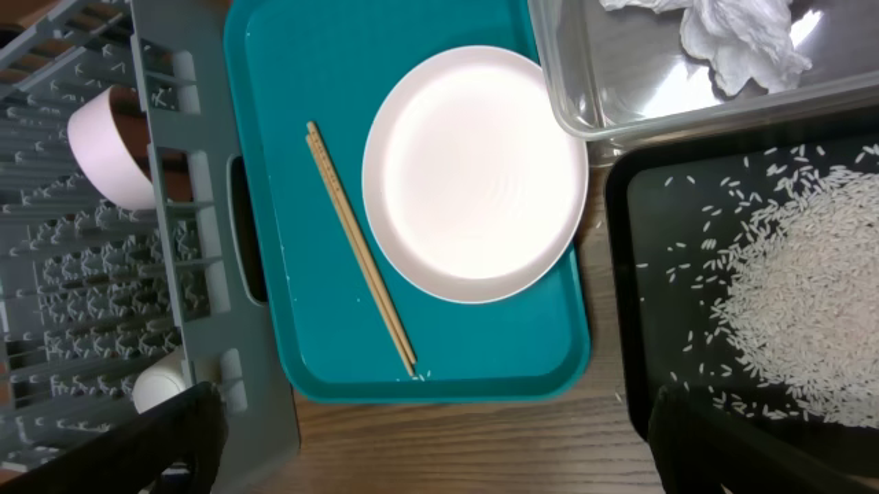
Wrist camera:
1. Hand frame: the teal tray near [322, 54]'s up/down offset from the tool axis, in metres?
up 0.06
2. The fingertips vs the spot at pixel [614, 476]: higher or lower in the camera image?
higher
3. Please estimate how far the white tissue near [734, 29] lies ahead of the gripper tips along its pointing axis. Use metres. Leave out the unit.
0.18
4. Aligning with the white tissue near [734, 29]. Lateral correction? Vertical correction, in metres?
right 0.15, then up 0.08
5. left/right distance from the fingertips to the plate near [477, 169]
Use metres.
right 0.03
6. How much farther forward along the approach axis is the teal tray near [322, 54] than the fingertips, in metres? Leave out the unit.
0.37
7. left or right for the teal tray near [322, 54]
left
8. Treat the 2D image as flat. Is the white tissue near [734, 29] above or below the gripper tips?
above
